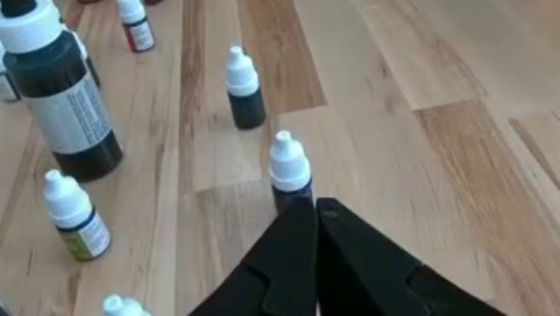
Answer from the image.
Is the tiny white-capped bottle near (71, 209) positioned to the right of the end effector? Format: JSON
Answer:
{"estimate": false}
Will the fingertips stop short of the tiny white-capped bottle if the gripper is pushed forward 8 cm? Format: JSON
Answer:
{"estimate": true}
